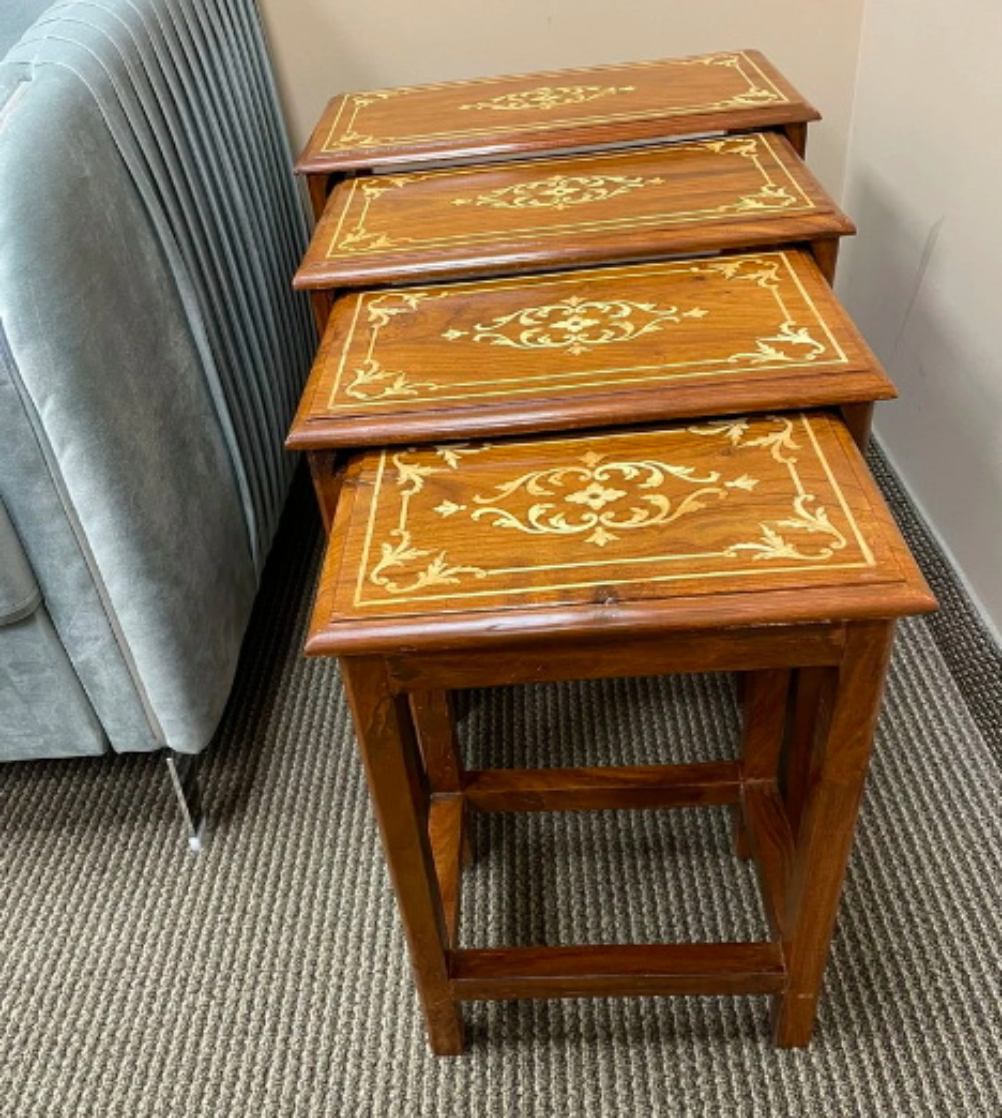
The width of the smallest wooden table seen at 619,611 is 39 cm.
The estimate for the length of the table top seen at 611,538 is 37 cm.
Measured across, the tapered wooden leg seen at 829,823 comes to 3 cm.
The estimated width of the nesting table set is 41 cm.
